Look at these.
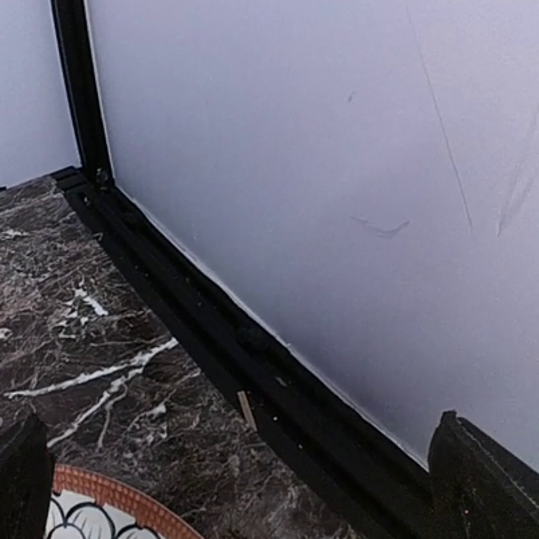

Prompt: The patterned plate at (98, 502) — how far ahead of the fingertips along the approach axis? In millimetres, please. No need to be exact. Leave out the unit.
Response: 36

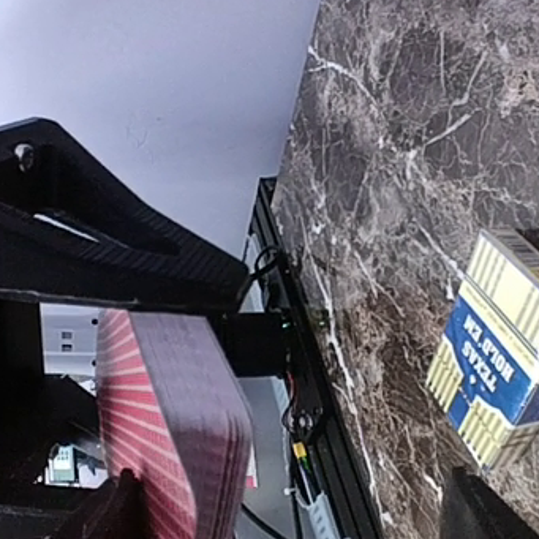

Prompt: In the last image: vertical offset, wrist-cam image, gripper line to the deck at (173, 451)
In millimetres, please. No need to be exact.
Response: up by 23

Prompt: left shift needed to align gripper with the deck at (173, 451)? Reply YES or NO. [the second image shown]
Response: YES.

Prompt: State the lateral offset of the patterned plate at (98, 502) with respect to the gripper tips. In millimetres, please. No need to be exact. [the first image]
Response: left by 62

